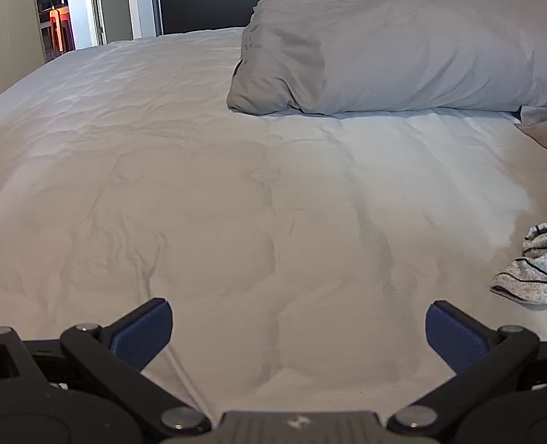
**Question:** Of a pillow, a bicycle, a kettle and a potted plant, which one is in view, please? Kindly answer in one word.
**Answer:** Pillow

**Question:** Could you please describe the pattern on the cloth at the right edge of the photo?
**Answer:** It has dark stripes on a lighter, greyish fabric.

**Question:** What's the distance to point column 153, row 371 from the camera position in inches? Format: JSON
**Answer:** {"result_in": 12.8}

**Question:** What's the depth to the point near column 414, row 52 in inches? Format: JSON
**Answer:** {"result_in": 27.3}

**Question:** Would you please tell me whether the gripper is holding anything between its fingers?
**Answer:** No, it's empty.

